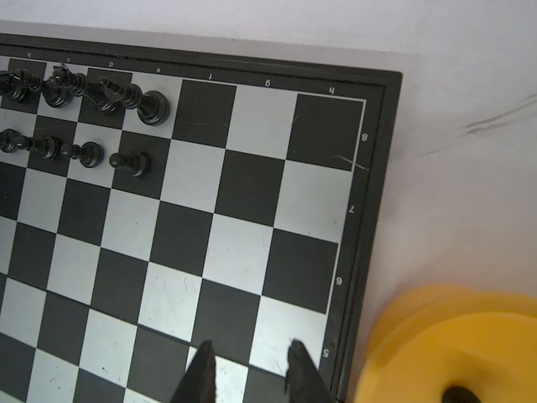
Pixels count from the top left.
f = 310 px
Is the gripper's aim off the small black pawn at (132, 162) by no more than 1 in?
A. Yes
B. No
B. No
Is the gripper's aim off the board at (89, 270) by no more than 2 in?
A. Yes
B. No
B. No
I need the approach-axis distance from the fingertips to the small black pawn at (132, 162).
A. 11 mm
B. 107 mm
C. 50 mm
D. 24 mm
B. 107 mm
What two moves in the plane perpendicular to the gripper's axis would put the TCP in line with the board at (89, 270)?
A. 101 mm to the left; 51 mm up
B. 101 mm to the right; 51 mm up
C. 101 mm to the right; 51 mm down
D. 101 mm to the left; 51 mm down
D. 101 mm to the left; 51 mm down
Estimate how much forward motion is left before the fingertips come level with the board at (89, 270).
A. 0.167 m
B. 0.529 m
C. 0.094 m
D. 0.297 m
C. 0.094 m
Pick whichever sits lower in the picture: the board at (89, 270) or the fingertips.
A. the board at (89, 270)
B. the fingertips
B. the fingertips
